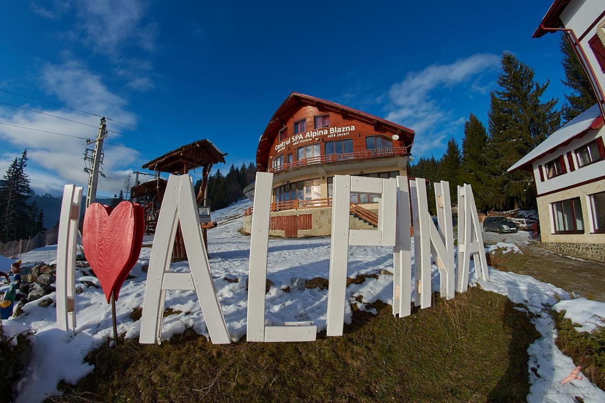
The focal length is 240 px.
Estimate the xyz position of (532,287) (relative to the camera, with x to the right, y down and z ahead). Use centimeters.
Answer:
(613, 228, 637)

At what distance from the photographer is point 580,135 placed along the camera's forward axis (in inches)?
450

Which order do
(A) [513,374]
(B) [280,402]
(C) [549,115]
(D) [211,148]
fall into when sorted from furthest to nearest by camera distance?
(C) [549,115], (D) [211,148], (A) [513,374], (B) [280,402]

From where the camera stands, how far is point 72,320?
3479 mm

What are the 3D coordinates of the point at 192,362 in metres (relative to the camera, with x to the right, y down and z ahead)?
(-1.40, 2.05, 3.05)

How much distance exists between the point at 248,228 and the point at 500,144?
94.5 ft

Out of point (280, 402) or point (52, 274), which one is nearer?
point (280, 402)

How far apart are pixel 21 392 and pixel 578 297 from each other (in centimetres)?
1021

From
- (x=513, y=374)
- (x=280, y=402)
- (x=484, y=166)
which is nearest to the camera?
(x=280, y=402)

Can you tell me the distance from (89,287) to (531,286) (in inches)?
410

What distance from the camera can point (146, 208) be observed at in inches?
677

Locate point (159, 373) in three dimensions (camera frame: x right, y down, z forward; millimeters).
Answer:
(-1720, 2083, 2887)

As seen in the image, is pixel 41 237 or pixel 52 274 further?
pixel 41 237

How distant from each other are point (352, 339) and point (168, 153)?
21.6 ft

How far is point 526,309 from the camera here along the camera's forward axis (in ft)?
16.9

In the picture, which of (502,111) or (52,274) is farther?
(502,111)

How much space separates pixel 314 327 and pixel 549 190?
17818 millimetres

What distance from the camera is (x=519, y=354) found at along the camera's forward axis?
382 cm

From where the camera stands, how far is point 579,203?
39.2 ft

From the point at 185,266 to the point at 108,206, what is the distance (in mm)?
2967

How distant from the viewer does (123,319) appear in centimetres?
382

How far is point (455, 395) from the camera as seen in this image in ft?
9.67

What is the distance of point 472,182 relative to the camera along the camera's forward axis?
30969mm
